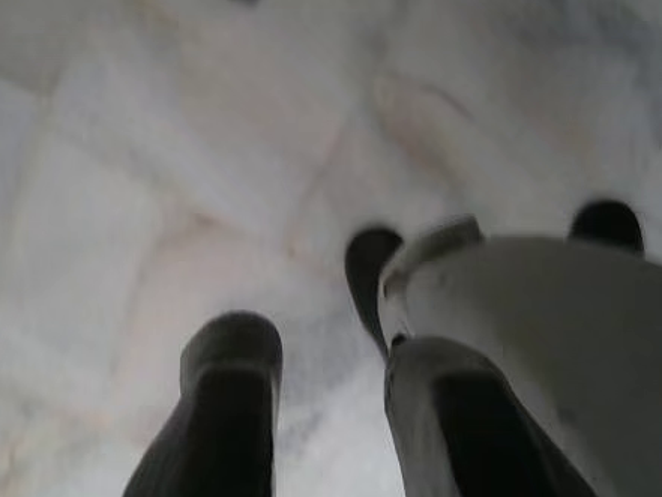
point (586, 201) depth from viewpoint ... 0.64 m
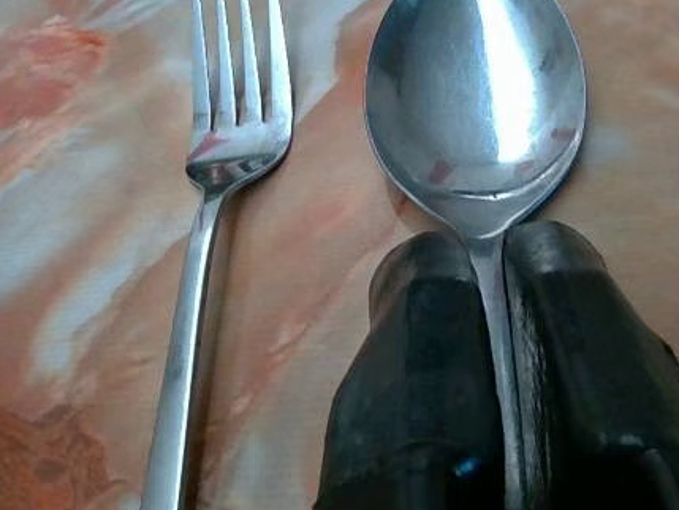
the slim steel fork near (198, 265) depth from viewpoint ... 0.12 m
